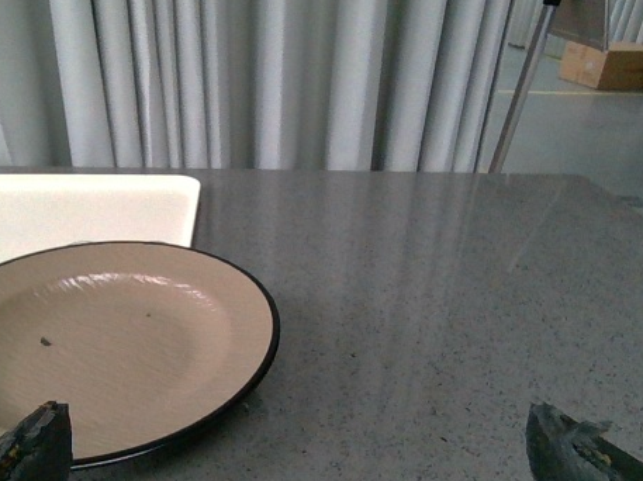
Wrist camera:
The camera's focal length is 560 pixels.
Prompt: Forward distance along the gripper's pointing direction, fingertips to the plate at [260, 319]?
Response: 21 centimeters

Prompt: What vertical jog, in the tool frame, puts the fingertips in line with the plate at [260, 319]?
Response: down: 12 centimeters

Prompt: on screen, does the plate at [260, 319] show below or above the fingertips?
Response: above

